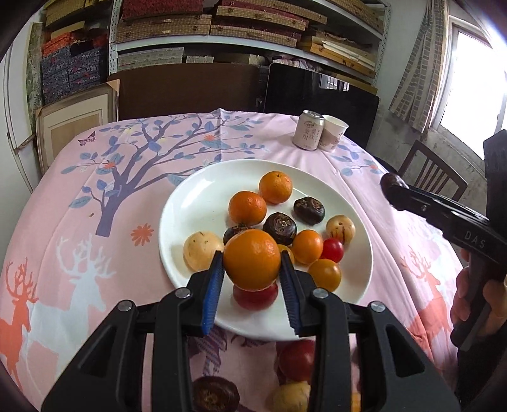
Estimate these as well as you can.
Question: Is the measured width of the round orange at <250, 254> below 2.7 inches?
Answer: Yes

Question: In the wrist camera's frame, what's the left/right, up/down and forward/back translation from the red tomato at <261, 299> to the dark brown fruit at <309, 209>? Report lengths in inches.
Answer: 2.7 inches to the right, 2.9 inches up, 4.0 inches forward

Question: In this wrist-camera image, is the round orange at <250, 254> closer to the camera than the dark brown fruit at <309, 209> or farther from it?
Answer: Closer

